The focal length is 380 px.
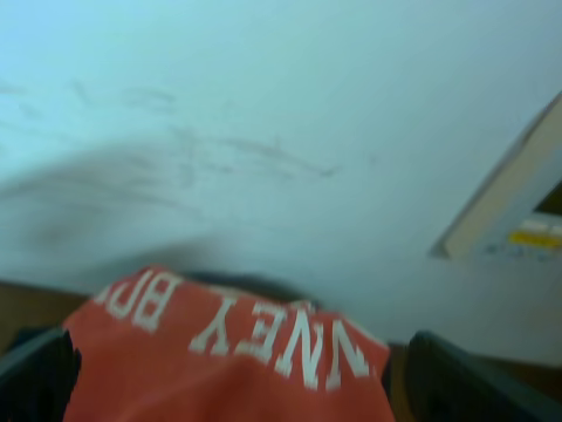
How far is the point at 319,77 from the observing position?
7.95 inches

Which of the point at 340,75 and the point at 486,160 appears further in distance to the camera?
the point at 486,160

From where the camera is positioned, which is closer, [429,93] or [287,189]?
[429,93]

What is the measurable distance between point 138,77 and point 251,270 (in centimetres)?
17.2

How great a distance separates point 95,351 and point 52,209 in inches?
4.78

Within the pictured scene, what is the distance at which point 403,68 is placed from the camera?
0.201m

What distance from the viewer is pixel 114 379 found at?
18.6 centimetres

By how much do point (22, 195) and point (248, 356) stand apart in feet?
0.633

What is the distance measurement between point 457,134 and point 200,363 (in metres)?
0.193

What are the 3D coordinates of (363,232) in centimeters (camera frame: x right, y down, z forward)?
(5.8, 1.6, 28.2)

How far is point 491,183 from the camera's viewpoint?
251 millimetres

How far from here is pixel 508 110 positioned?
0.720 ft

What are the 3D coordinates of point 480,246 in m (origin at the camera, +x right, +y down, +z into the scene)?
(0.135, 0.024, 0.273)

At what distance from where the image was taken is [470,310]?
1.154 ft

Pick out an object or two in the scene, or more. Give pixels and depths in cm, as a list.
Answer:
- pale wall (162, 106): 20.9 cm
- white box (536, 201): 24.5 cm

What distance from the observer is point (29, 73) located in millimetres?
192

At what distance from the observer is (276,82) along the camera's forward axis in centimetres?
20.3
